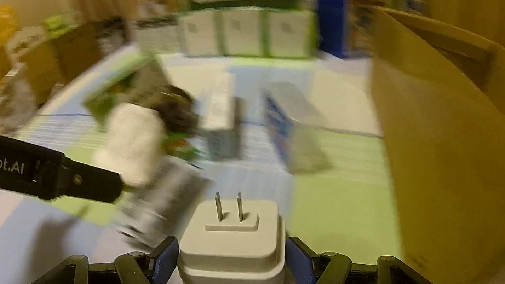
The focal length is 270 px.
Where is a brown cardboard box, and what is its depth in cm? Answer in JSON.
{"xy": [444, 84], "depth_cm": 10.8}
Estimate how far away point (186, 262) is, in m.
0.12
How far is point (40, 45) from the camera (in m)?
0.85
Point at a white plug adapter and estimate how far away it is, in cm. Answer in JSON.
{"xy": [231, 245], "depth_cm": 11.9}
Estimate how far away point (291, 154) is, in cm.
22.6
